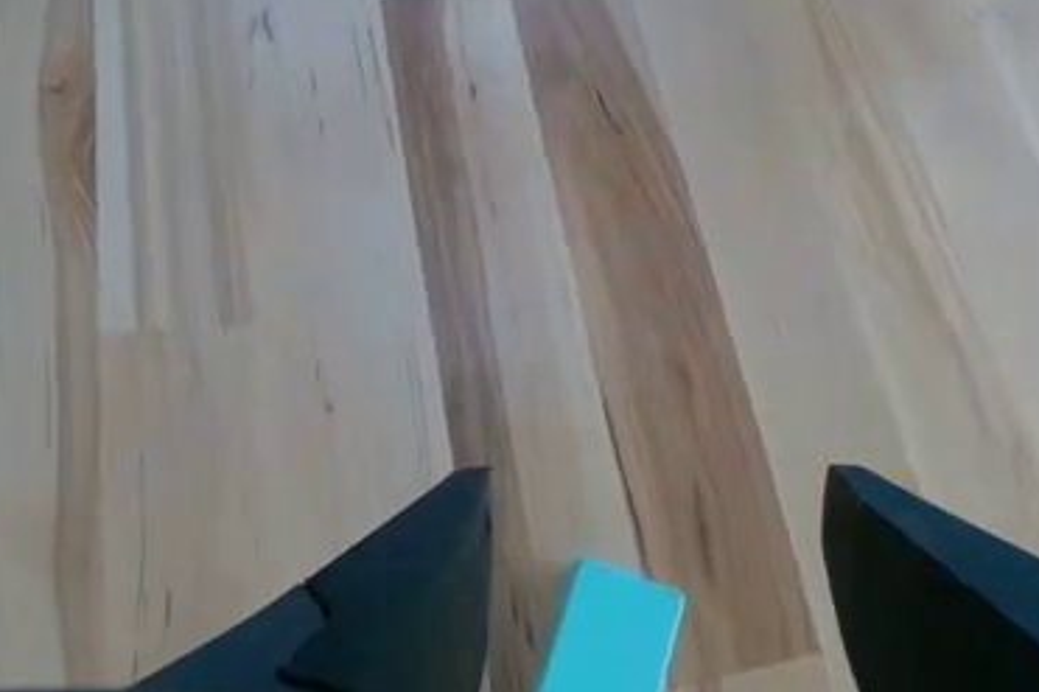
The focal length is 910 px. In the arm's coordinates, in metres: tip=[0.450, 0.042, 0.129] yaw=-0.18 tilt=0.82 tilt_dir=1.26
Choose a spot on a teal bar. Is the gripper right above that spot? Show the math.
Teal bar: pixel (595, 665)
Where the gripper would land: (557, 646)
Offset right in the picture ≈ 0.010 m
Offset up in the picture ≈ -0.004 m
Picture right, in the arm's axes = (cos(yaw), sin(yaw)) = (cos(-0.18), sin(-0.18)) = (0.984, -0.179)
Picture up, in the arm's axes = (-sin(yaw), cos(yaw)) = (0.179, 0.984)
Move = offset right · picture right + offset up · picture up = 0.010 · (0.984, -0.179) + (-0.004) · (0.179, 0.984) = (0.009, -0.006) m
Goal = tip + move = (0.450, 0.042) + (0.009, -0.006) = (0.459, 0.036) m
Distance to move = √(0.009² + (-0.006)²) = 0.011 m
Lined up (within 0.02 m)? 0.011 < 0.02, so yes
